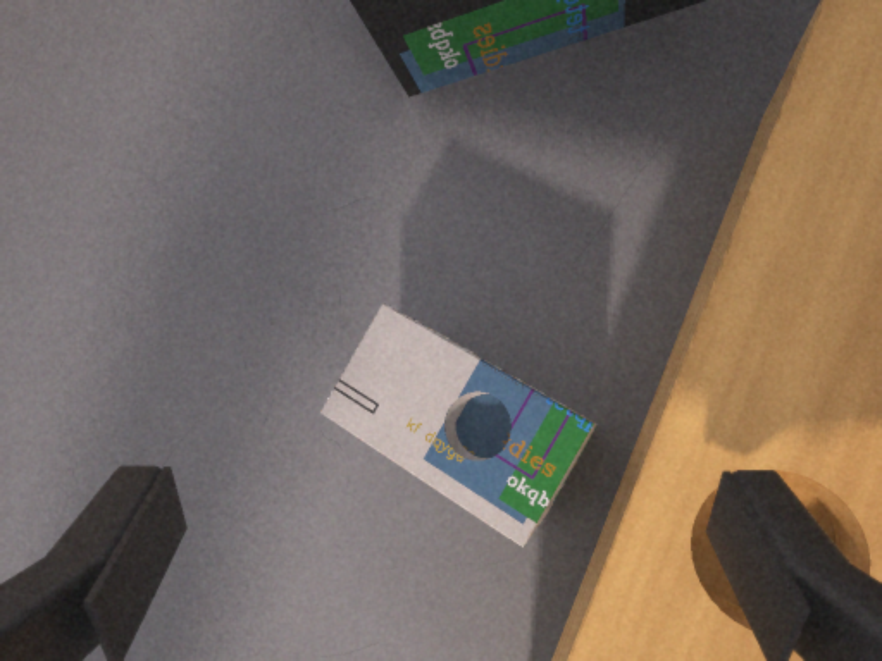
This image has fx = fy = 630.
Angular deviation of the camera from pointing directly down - 17°
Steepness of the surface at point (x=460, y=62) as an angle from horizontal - 90°
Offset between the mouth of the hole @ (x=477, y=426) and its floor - 0.012 m
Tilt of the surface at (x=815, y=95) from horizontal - 0°
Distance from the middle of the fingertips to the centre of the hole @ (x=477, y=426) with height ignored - 0.013 m
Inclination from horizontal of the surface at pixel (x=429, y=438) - 0°
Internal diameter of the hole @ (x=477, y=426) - 0.016 m
